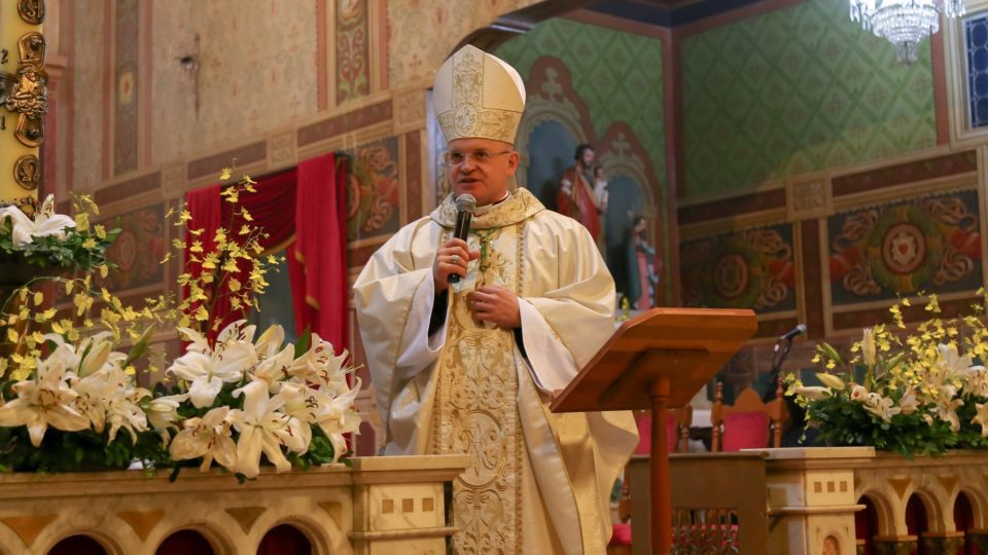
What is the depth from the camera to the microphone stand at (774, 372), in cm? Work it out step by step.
Edges: (786, 338), (764, 402)
Real size across the line of sight ≈ 41.0 cm
Apparent size = √((786 − 764)² + (402 − 338)²) = 68 px
Focal length ≈ 1360 px
Distance from the camera = focal length × real size / apparent size = 1360 × 41.0 / 68 = 820.0 cm
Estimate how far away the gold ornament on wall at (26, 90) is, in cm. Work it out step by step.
Edges: (28, 32), (28, 147)
Real size across the line of sight ≈ 29.6 cm
Apparent size = 147 − 32 = 115 px
Distance from the camera = focal length × real size / apparent size = 1360 × 29.6 / 115 = 350.1 cm
